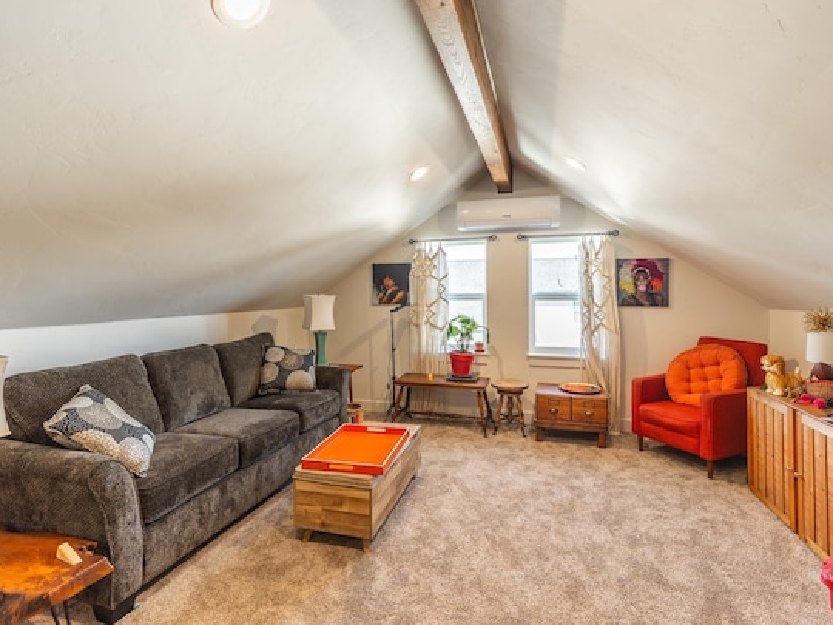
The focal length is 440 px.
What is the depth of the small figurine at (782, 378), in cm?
270.5
